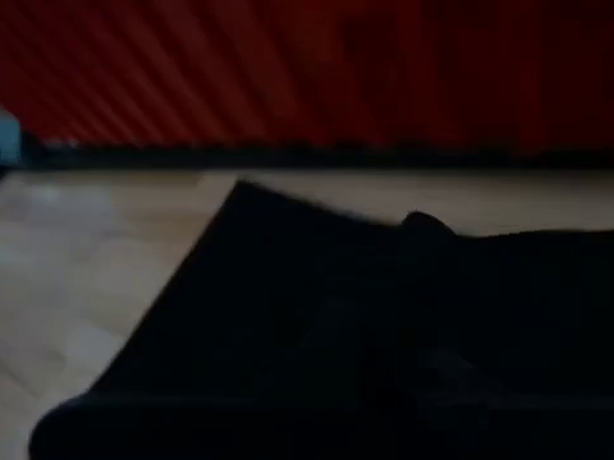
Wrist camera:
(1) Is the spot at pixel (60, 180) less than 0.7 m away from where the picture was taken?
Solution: Yes.
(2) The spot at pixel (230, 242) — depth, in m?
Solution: The spot at pixel (230, 242) sits 0.260 m from the camera.
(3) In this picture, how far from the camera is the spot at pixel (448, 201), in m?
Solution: The spot at pixel (448, 201) sits 0.209 m from the camera.
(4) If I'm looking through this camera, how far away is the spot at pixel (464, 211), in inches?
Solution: Seen from the camera, the spot at pixel (464, 211) lies at a depth of 7.9 in.
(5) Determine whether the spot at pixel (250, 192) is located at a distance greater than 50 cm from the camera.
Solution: No.
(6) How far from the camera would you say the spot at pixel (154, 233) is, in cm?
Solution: The estimated depth of the spot at pixel (154, 233) from the camera is 30.4 cm.
